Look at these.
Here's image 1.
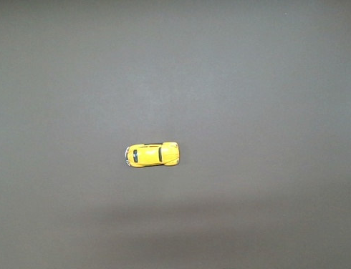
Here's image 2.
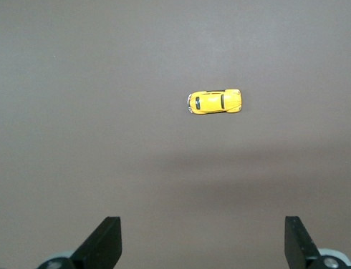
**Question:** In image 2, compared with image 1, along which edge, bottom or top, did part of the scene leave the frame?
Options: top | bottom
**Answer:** top

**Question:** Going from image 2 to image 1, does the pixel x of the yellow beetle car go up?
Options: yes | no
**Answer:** no

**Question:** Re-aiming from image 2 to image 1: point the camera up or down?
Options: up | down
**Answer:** up

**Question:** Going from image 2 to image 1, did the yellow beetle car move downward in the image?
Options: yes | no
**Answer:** yes

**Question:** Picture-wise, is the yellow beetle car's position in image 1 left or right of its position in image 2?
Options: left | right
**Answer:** left

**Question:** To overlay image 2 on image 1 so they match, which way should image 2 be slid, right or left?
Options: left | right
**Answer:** left

